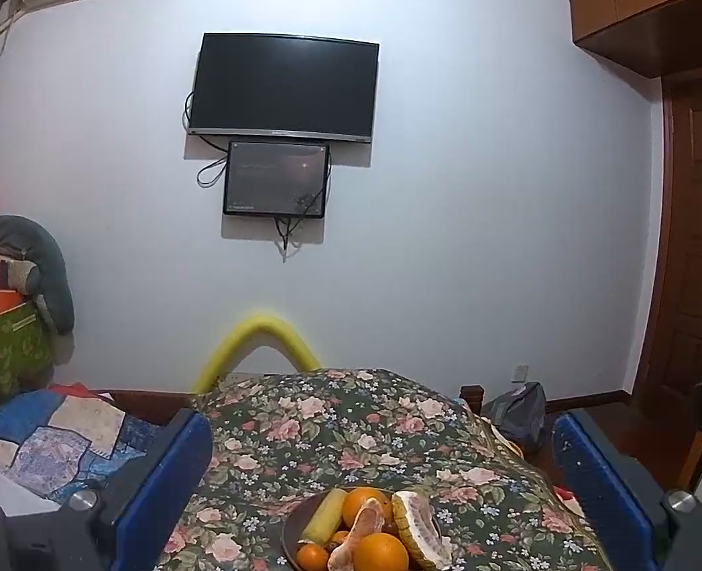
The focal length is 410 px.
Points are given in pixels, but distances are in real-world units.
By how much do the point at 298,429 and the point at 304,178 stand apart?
103.9 cm

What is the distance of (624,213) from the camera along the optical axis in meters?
1.914

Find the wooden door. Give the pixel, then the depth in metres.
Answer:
[698, 266], 1.584 metres

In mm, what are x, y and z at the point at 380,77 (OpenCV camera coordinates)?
(112, -886, 1596)

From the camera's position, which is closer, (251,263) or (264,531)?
(264,531)

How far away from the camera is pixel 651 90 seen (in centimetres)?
181.5

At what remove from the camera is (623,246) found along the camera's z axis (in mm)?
1947

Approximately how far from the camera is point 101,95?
4.604 ft

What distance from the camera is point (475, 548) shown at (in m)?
0.423

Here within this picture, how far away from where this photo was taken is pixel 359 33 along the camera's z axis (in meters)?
1.545

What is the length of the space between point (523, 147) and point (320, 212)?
1013 mm

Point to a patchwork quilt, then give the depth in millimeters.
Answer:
[48,447], 749 millimeters

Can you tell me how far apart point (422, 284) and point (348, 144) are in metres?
0.680

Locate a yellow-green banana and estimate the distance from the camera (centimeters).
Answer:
(326, 514), 45.7 centimeters

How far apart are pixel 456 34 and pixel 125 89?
1488mm

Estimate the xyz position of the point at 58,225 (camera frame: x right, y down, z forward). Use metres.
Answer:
(-1.278, -0.266, 1.451)

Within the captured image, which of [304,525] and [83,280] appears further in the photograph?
[83,280]

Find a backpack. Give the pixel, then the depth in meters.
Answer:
(517, 410), 1.613 meters

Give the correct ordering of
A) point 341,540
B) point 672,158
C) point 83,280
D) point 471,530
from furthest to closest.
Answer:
point 672,158 > point 83,280 > point 471,530 > point 341,540

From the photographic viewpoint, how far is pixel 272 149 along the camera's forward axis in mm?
1506

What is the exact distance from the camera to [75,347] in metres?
1.551
